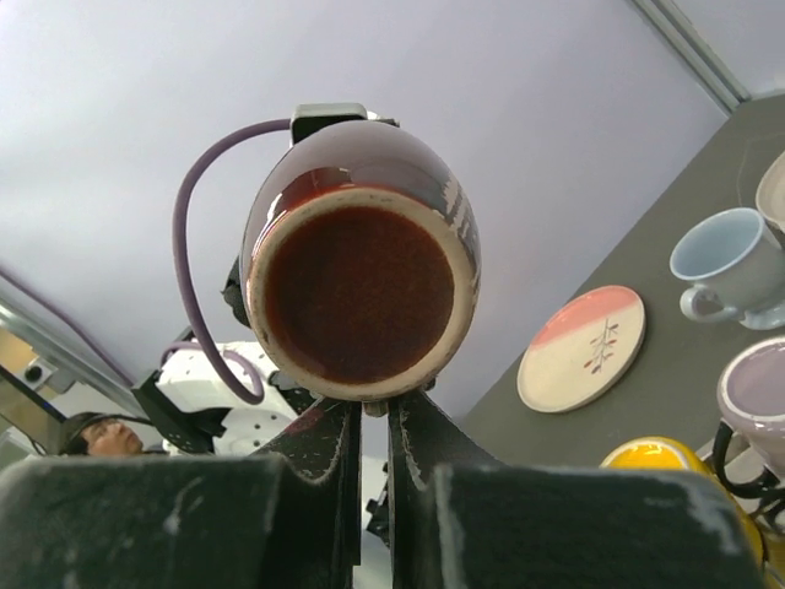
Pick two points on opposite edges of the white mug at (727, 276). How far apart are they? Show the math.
True size ≈ 10.5 cm
Endpoints: (727, 210), (727, 319)
Size in the image = 319 − 210 = 109 px
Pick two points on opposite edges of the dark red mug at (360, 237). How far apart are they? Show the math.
True size ≈ 6.0 cm
Endpoints: (360, 122), (360, 399)
Size in the image = 399 − 122 = 277 px
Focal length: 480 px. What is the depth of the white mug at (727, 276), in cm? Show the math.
Distance from the camera = focal length × true size ÷ size in the image = 480 × 10.5 ÷ 109 = 46.2 cm
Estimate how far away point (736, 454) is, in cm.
39.9
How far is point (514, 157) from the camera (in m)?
0.776
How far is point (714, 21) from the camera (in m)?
0.704
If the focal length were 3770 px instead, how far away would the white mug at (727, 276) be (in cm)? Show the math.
Distance from the camera = focal length × true size ÷ size in the image = 3770 × 10.5 ÷ 109 = 363.2 cm
